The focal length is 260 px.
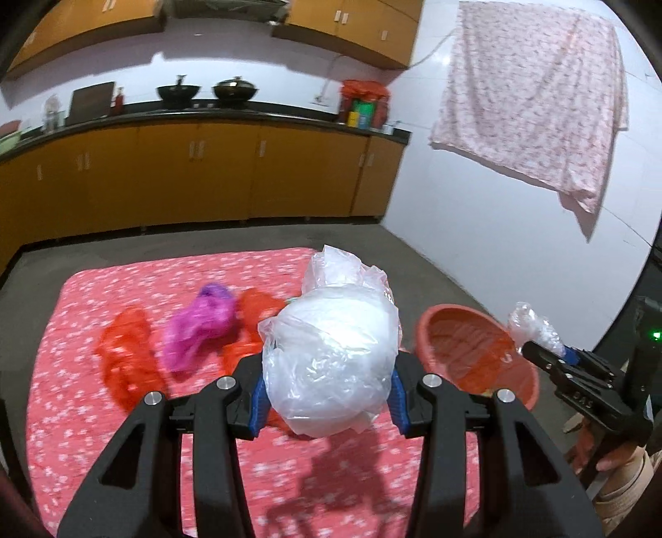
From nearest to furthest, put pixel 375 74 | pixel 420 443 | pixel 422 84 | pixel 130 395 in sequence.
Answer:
1. pixel 130 395
2. pixel 420 443
3. pixel 422 84
4. pixel 375 74

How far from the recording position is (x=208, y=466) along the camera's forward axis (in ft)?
0.132

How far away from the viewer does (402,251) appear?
6.087 ft

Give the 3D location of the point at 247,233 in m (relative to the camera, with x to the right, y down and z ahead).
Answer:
(-0.545, -0.223, 1.596)

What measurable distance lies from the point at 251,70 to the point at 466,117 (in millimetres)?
1611

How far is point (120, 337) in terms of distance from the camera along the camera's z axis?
0.185 m

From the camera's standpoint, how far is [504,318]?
1.267 meters

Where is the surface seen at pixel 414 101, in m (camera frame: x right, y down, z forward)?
(0.683, -1.347, 1.665)

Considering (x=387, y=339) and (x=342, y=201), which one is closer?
(x=387, y=339)

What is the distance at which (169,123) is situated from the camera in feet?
3.432

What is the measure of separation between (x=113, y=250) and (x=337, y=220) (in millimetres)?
1701

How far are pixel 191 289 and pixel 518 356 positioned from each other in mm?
628

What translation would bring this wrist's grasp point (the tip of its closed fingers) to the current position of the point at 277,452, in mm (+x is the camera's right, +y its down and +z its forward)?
(-49, 137, 56)

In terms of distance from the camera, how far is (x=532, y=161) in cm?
97.8

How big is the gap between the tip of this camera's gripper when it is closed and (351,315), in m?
0.041

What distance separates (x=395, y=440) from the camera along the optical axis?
8.61 inches

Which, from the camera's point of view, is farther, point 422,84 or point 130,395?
point 422,84

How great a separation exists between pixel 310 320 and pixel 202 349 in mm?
242

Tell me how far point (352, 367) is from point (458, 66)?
2.048 meters

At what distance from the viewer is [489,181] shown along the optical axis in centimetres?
127.2

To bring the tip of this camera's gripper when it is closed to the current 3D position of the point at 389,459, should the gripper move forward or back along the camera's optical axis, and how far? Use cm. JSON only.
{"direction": "forward", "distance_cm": 6.8}

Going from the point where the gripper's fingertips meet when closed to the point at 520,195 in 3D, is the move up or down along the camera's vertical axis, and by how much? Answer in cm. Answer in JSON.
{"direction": "up", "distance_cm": 44.3}

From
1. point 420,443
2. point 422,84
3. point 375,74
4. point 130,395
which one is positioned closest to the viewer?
point 130,395

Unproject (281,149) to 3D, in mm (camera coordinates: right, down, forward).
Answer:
(-312, -745, 1466)

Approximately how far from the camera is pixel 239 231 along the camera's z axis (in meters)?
1.605

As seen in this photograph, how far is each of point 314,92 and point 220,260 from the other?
1.993m

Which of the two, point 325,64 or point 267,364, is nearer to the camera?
point 267,364
